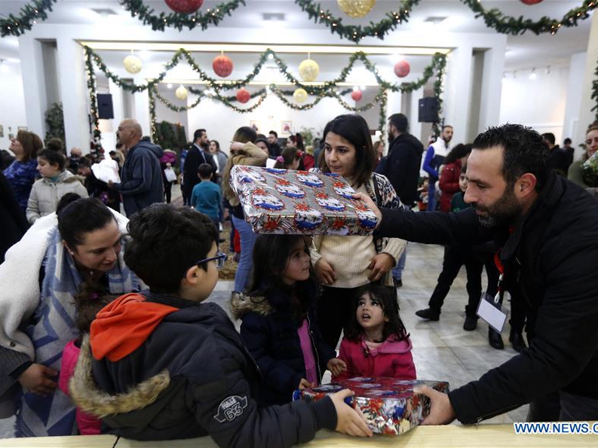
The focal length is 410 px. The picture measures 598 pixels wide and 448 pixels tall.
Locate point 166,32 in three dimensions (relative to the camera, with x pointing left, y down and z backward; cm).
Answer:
(284, -409, -864)

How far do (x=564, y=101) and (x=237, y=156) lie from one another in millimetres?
15518

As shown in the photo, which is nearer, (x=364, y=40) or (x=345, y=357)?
(x=345, y=357)

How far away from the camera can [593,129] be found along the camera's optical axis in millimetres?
4132

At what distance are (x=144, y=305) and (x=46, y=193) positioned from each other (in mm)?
3334

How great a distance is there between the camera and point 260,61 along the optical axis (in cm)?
976

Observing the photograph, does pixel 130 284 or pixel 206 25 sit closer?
pixel 130 284

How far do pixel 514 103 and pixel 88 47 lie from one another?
50.5ft

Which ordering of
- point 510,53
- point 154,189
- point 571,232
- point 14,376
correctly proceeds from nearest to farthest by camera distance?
point 571,232 < point 14,376 < point 154,189 < point 510,53

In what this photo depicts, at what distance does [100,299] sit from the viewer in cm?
145

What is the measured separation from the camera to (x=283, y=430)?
1.00 meters

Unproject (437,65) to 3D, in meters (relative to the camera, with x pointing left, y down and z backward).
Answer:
(-3.25, -3.72, -9.58)

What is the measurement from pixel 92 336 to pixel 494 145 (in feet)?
4.22

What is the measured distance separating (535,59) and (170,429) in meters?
15.8

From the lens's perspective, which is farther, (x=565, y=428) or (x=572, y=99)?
(x=572, y=99)

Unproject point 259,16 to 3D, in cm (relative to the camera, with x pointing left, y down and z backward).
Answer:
(77, -406, -791)

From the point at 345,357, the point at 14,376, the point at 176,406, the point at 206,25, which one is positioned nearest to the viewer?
the point at 176,406

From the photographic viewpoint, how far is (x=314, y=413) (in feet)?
3.45

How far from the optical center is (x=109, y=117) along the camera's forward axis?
9136mm

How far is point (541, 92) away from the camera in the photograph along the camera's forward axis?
15483mm

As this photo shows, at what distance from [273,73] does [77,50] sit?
27.2 feet

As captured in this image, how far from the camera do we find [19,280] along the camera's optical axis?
4.65 feet

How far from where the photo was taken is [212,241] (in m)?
1.19
